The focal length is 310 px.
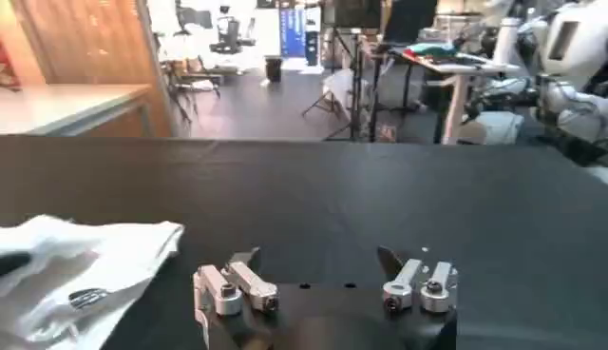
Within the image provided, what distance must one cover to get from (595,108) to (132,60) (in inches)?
77.22

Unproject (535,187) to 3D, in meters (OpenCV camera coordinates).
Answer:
(0.350, 0.013, 0.467)

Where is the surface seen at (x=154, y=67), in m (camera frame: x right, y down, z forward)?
(-0.515, -0.380, 1.044)

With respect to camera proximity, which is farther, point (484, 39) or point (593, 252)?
point (484, 39)

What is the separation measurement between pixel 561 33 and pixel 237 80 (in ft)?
15.856

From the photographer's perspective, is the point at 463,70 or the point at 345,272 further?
the point at 463,70

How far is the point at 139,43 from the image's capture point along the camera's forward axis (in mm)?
1279

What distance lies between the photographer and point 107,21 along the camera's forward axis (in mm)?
1270

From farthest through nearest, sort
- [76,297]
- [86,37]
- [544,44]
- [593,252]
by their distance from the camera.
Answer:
[544,44] → [86,37] → [593,252] → [76,297]

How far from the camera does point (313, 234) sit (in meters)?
0.382

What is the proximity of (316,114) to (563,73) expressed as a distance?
8.014ft

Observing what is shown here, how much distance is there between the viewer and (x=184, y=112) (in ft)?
12.120

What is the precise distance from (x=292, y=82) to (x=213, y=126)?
230.1 centimetres

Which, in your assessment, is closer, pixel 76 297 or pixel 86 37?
pixel 76 297

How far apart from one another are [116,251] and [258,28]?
647.7cm

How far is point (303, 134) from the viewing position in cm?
307.2

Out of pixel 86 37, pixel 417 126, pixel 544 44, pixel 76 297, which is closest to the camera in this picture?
pixel 76 297

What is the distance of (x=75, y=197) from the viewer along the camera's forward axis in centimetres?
47.1

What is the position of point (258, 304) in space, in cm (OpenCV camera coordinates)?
(-2.0, 5.2, 12.8)

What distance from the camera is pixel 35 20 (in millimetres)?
1302

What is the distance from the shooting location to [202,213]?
427mm

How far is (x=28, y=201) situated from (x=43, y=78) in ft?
4.338

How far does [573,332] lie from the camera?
26.0 cm
